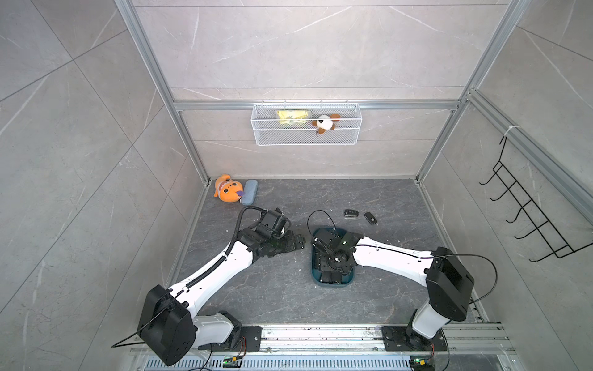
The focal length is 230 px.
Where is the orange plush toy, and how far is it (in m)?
(227, 189), 1.070 m
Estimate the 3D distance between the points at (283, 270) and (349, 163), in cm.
64.5
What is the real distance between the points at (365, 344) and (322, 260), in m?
0.307
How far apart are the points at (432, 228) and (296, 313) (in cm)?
71.4
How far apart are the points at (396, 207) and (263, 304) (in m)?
0.753
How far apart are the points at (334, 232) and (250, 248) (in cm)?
34.9
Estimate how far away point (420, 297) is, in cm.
84.0
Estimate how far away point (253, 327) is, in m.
0.772
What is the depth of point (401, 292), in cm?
85.0
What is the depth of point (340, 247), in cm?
60.9
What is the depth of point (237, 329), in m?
0.668
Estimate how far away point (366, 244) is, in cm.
58.2
